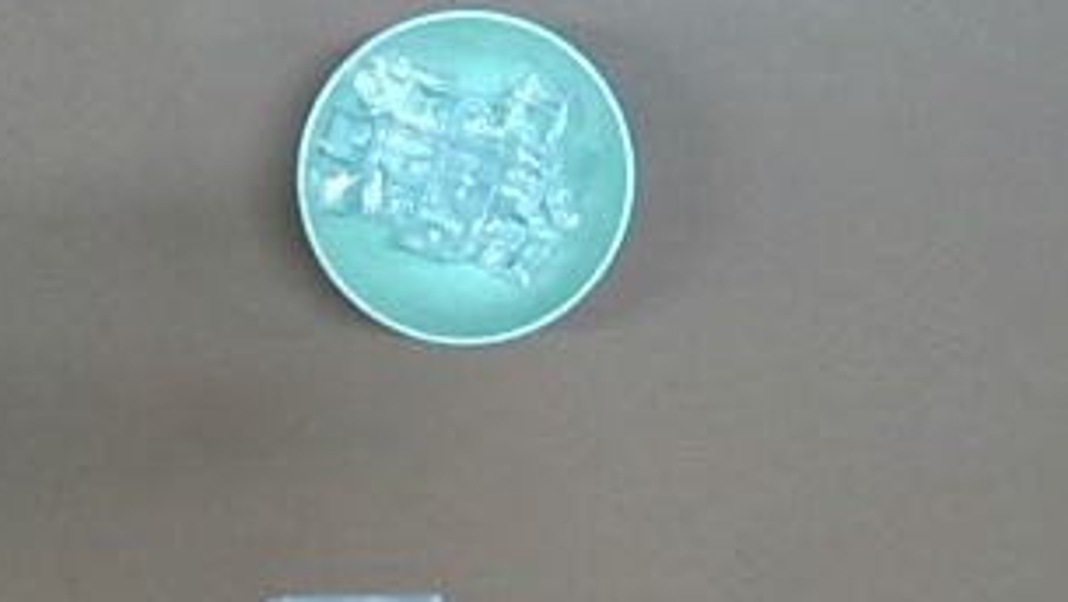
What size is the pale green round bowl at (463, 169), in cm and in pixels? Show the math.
Actual span ≈ 13.9 cm
Edge pixels: (295, 178), (635, 178)
Span in the image = 635 − 295 = 340 px
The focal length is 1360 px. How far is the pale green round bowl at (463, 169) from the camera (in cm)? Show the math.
Distance from the camera = focal length × actual span / span in the image = 1360 × 13.9 / 340 = 55.6 cm
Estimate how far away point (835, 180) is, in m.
0.599
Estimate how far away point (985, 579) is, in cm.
62.8
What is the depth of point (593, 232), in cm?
56.8
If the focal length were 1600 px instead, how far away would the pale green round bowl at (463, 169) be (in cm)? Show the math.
Distance from the camera = focal length × actual span / span in the image = 1600 × 13.9 / 340 = 65.4 cm
